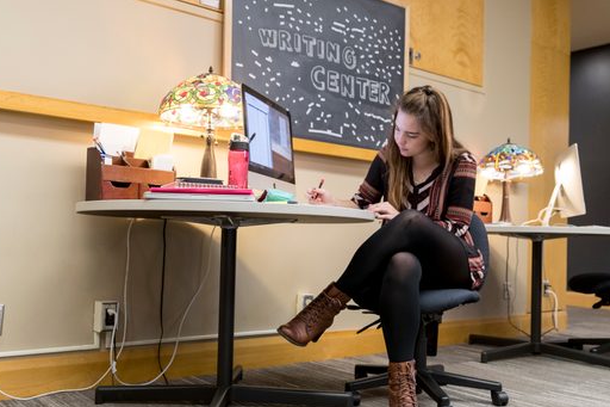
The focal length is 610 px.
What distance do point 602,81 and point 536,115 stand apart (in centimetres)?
253

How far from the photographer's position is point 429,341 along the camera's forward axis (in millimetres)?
2900

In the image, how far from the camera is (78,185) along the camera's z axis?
2354 mm

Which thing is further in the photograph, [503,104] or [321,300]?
[503,104]

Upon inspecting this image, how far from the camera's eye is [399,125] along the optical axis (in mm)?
2218

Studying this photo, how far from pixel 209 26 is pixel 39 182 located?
3.29 ft

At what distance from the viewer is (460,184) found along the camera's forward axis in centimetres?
214

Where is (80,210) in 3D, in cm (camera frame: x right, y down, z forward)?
(-71, 2, 193)

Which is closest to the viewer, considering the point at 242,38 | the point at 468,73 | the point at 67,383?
the point at 67,383

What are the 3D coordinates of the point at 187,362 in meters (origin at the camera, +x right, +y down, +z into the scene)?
(-0.50, 0.67, 2.57)

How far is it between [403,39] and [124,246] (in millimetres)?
1994

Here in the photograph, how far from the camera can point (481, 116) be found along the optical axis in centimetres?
399

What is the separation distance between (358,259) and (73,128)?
1219 millimetres

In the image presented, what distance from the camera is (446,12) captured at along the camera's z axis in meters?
3.79

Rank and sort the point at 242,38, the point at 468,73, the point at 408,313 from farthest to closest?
the point at 468,73, the point at 242,38, the point at 408,313

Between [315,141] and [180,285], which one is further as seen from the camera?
[315,141]

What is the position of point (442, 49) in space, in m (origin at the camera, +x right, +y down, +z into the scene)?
(0.84, -0.94, 3.76)

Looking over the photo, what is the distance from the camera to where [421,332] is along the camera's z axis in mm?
2302

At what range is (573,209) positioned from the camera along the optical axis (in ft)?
11.4

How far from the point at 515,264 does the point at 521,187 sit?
0.53 meters

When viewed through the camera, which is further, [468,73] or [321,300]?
[468,73]

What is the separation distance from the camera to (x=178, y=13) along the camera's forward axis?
2632 millimetres

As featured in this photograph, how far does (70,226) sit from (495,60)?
2983mm
